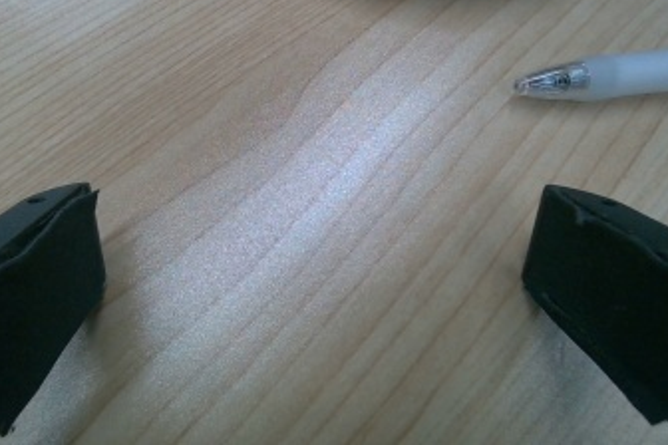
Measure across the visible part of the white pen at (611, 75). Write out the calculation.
Actual span ≈ 1.1 cm
Endpoints: (609, 54), (613, 96)
Apparent span = √((613 − 609)² + (96 − 54)²) = 42 px
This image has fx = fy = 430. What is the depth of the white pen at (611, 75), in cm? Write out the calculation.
Distance from the camera = focal length × actual span ÷ apparent span = 430 × 1.1 ÷ 42 = 11.3 cm
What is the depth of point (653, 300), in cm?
6.1
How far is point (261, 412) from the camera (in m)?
0.086
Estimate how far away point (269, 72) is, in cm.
11.8
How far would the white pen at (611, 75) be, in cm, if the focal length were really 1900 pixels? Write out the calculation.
Distance from the camera = focal length × actual span ÷ apparent span = 1900 × 1.1 ÷ 42 = 49.8 cm
